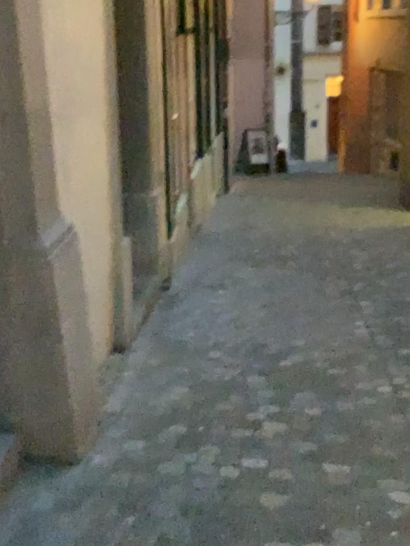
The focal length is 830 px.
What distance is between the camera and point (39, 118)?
2886mm

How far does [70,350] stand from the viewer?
3.07 meters

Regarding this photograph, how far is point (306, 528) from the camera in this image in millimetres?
2664

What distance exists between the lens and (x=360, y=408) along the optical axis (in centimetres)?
373

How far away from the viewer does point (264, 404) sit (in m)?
3.74

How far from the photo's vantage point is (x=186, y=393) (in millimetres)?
3867

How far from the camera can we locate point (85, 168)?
3.71 meters

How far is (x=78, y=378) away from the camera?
311cm

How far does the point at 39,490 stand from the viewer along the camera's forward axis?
2870 millimetres
